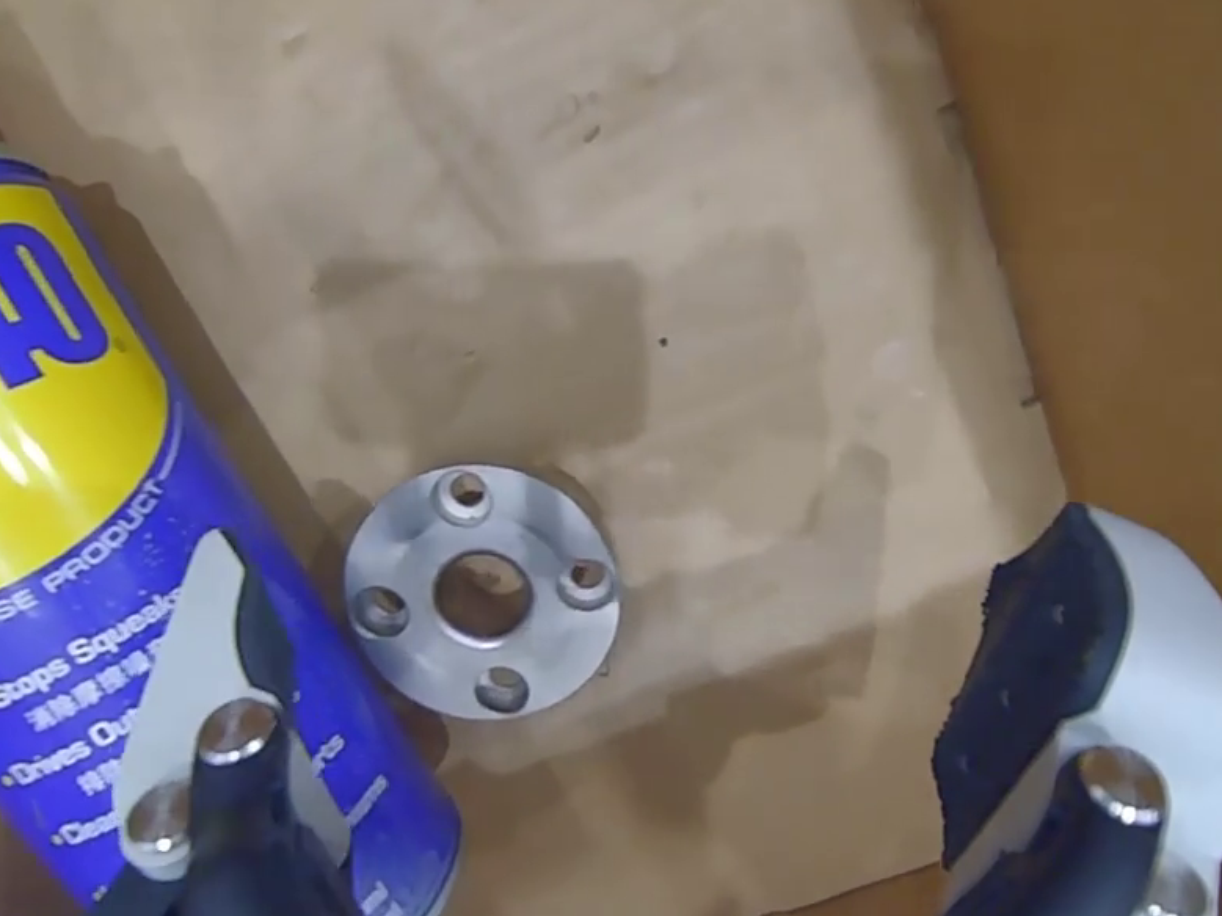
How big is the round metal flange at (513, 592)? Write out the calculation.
Physical size ≈ 5.5 cm
Edges: (345, 592), (620, 592)
Apparent size = 620 − 345 = 275 px
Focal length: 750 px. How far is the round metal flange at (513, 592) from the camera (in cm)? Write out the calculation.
Distance from the camera = focal length × physical size / apparent size = 750 × 5.5 / 275 = 15.0 cm
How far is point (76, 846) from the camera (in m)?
0.118
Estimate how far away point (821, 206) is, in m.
0.147
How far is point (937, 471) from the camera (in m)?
0.165
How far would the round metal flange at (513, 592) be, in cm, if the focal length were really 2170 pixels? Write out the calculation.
Distance from the camera = focal length × physical size / apparent size = 2170 × 5.5 / 275 = 43.4 cm
